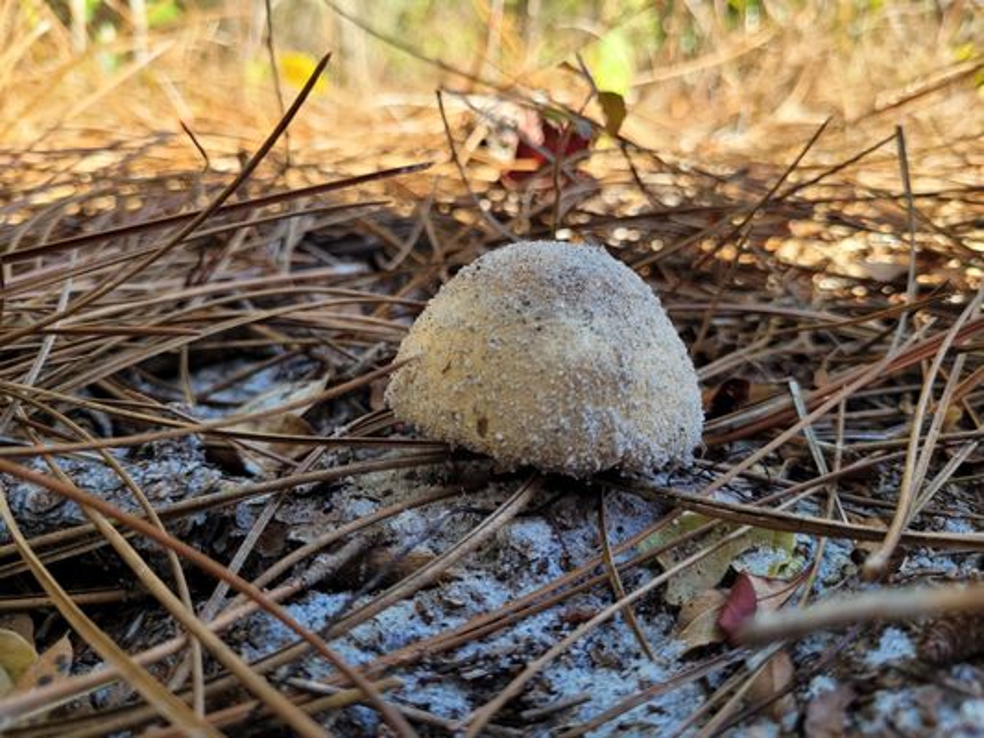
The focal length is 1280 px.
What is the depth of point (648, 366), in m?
0.18
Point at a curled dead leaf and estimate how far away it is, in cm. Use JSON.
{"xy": [774, 685], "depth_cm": 15.6}
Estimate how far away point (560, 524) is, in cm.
18.6
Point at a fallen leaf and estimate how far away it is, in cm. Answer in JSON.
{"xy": [713, 559], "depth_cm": 18.2}
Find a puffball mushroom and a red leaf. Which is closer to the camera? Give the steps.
Puffball mushroom: at (549, 364), depth ≈ 17.7 cm
Red leaf: at (543, 148), depth ≈ 32.8 cm
Compare the depths: 17.7 < 32.8
Closer to the camera: puffball mushroom
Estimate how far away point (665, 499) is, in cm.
18.7
